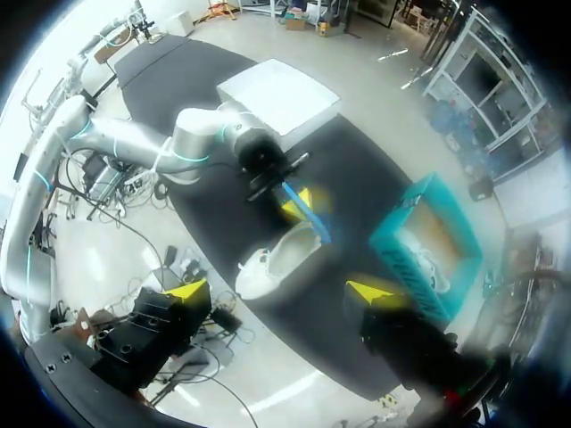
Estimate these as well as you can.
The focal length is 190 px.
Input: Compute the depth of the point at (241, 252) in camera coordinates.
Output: 54.6 centimetres
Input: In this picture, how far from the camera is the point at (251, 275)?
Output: 45.6 centimetres
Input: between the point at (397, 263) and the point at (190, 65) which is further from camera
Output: the point at (190, 65)
